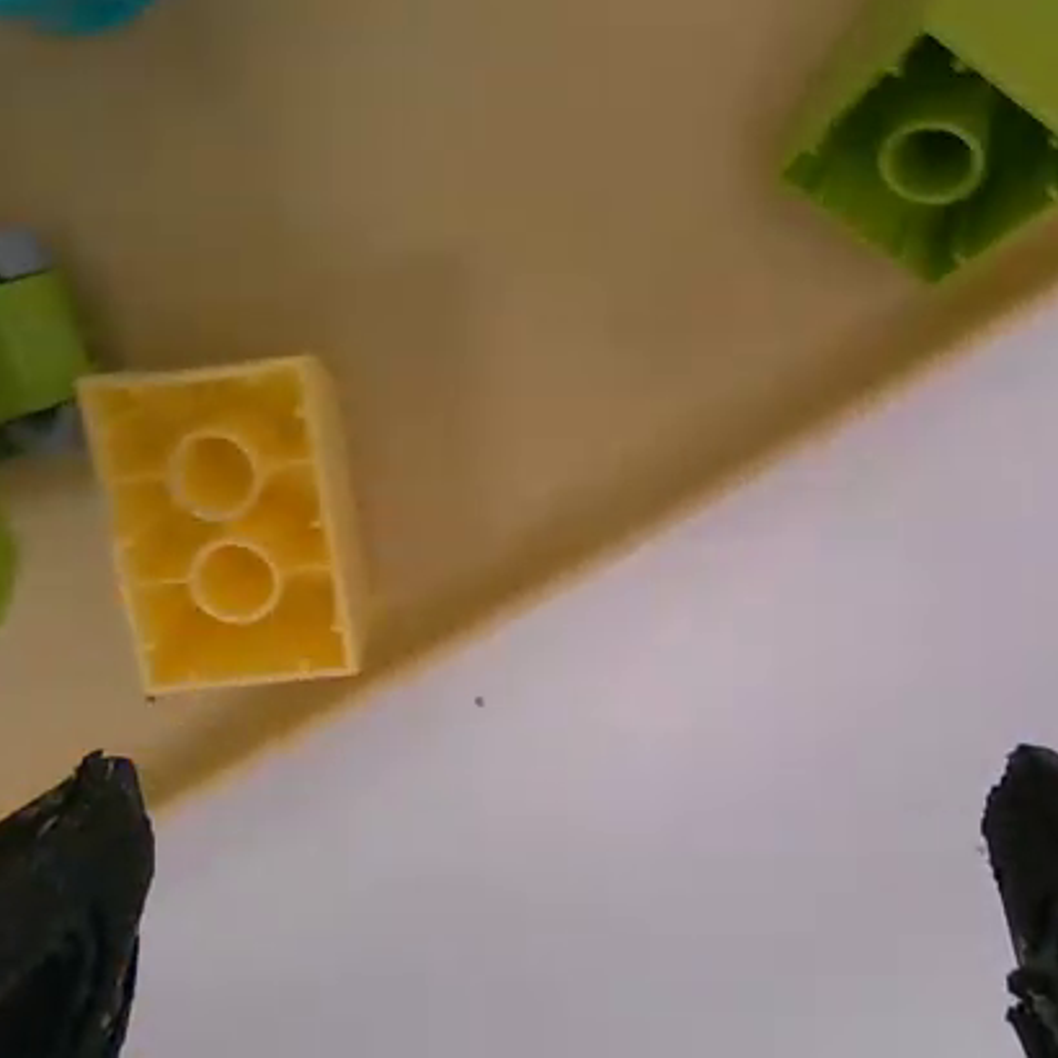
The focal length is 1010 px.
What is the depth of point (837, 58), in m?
0.150
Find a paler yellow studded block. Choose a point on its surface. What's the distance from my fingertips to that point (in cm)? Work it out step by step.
Where the fingertips would meet: at (553, 814), depth ≈ 9.5 cm
Paler yellow studded block: at (220, 463), depth ≈ 14.7 cm
Forward = object depth - fingertip depth = 14.7 - 9.5 = 5.2 cm
Right of the fingertips ≈ -4.8 cm
Down from the fingertips ≈ -3.2 cm
Distance = √(forward² + right² + down²) = √(5.2² + (-4.8)² + (-3.2)²) = 7.8 cm
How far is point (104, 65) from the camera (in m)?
0.150
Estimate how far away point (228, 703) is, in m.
0.178
